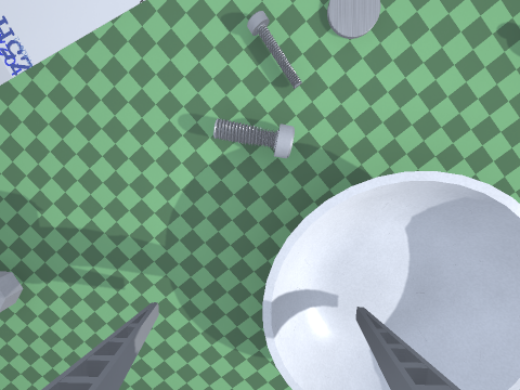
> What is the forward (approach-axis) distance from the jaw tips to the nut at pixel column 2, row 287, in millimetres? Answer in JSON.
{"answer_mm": 8}
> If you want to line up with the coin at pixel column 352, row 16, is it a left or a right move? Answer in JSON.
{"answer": "right"}
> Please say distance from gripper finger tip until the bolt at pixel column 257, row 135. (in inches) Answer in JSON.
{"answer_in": 2.8}
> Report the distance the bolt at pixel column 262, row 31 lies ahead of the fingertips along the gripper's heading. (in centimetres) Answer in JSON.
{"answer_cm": 0.8}
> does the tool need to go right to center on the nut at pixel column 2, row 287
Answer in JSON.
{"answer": false}
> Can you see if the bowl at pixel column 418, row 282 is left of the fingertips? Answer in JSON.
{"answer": false}
